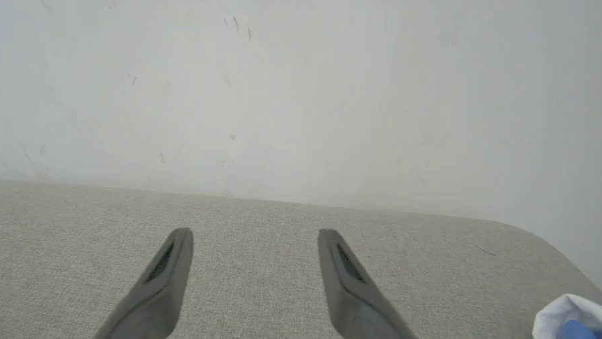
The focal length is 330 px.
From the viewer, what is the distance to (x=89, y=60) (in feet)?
1.557

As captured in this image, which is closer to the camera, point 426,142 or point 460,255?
point 460,255

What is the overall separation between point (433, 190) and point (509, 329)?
317mm

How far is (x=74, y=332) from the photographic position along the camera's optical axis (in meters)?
0.210

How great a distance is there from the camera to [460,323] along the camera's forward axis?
27.5 centimetres

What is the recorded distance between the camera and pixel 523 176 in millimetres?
562

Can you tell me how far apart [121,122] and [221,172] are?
7.28 inches

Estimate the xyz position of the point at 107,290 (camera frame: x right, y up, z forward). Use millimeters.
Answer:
(-161, -101, 249)

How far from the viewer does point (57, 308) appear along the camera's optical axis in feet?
0.742

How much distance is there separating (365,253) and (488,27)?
1.108 ft

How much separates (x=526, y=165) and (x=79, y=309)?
623mm

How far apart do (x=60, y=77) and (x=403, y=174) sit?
57.3cm

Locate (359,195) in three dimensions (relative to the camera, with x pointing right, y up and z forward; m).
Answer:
(0.099, -0.046, 0.585)

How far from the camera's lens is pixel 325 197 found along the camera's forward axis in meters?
0.587

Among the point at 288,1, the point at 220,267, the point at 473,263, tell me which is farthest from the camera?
the point at 288,1

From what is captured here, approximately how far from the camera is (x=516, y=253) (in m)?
0.398

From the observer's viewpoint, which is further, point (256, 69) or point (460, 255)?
point (256, 69)

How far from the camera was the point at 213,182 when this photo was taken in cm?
57.4

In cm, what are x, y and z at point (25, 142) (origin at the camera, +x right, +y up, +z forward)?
(-50.3, 5.2, 54.2)

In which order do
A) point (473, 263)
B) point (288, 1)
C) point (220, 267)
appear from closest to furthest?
point (220, 267), point (473, 263), point (288, 1)

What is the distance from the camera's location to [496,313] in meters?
0.295

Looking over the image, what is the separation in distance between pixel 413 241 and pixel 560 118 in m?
0.313

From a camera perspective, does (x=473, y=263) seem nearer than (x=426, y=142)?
Yes
